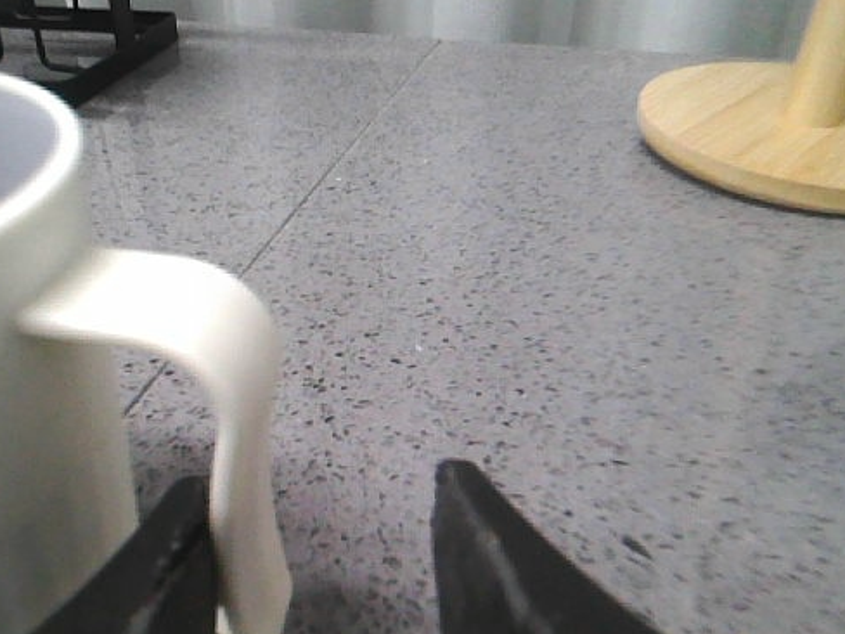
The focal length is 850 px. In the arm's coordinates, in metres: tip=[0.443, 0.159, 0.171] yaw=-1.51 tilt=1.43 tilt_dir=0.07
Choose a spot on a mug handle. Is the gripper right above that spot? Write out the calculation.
Mug handle: at (238, 423)
Spot straight below the gripper: below the image
Error right in the image ≈ -0.009 m
Error up in the image ≈ -0.007 m (as if seen from straight overhead; perspective puts the point's pixel above the landing spot)
Image right, in the arm's axes = (cos(yaw), sin(yaw)) = (cos(-1.51), sin(-1.51)) = (0.061, -0.998)
Image up, in the arm's axes = (-sin(yaw), cos(yaw)) = (0.998, 0.061)
Move = error right × image right + error up × image up = -0.009 × (0.061, -0.998) + (-0.007) × (0.998, 0.061) = (-0.008, 0.009) m
New position = tip + move = (0.443, 0.159) + (-0.008, 0.009) = (0.435, 0.168) m
Distance to move = √((-0.008)² + 0.009²) = 0.012 m
Lined up (within 0.02 m)? 0.012 < 0.02, so yes
